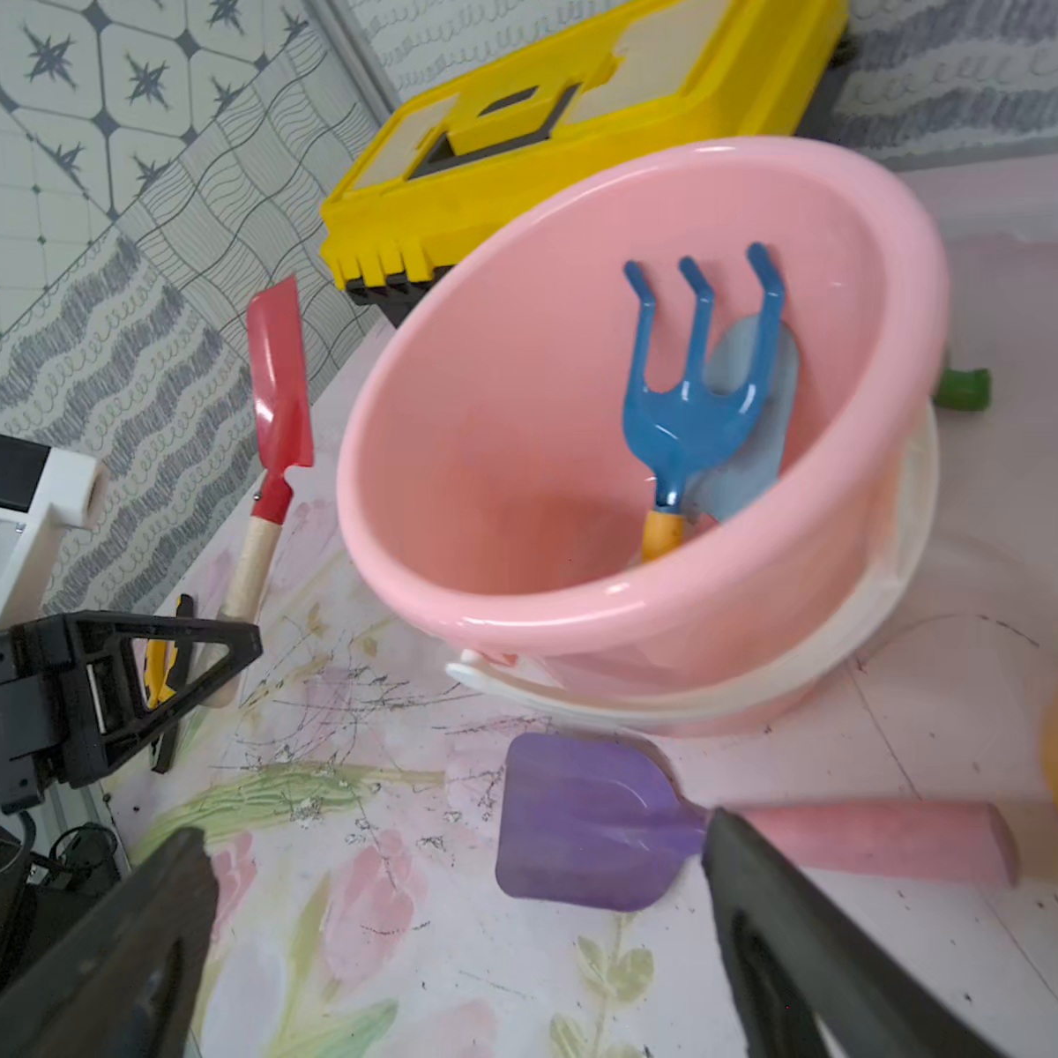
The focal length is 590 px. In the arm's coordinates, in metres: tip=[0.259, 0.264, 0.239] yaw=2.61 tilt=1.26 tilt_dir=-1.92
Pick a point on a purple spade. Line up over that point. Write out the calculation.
Purple spade: at (592, 820)
Where the gripper would land: (726, 1009)
Offset right in the image ≈ -0.042 m
Offset up in the image ≈ 0.071 m
Image right, in the arm's axes = (cos(yaw), sin(yaw)) = (cos(2.61), sin(2.61)) = (-0.862, 0.507)
Image up, in the arm's axes = (-sin(yaw), cos(yaw)) = (-0.507, -0.862)
Move = offset right × image right + offset up × image up = -0.042 × (-0.862, 0.507) + 0.071 × (-0.507, -0.862) = (0.000, -0.082) m
Target = tip + move = (0.259, 0.264) + (0.000, -0.082) = (0.259, 0.182) m
Distance to move = √(0.000² + (-0.082)²) = 0.082 m
Lined up before moving (within 0.02 m)? 0.082 ≥ 0.02, so no
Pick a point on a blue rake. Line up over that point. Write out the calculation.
Blue rake: at (685, 403)
Where the gripper would land: (726, 1009)
Offset right in the image ≈ 0.061 m, after correcting for the viewing angle (in raw pixels, the point is left of the landing spot)
Offset up in the image ≈ 0.200 m
Image right, in the arm's axes = (cos(yaw), sin(yaw)) = (cos(2.61), sin(2.61)) = (-0.862, 0.507)
Image up, in the arm's axes = (-sin(yaw), cos(yaw)) = (-0.507, -0.862)
Move = offset right × image right + offset up × image up = 0.061 × (-0.862, 0.507) + 0.200 × (-0.507, -0.862) = (-0.154, -0.141) m
Target = tip + move = (0.259, 0.264) + (-0.154, -0.141) = (0.105, 0.123) m
Distance to move = √((-0.154)² + (-0.141)²) = 0.209 m
Lined up before moving (within 0.02 m)? 0.209 ≥ 0.02, so no
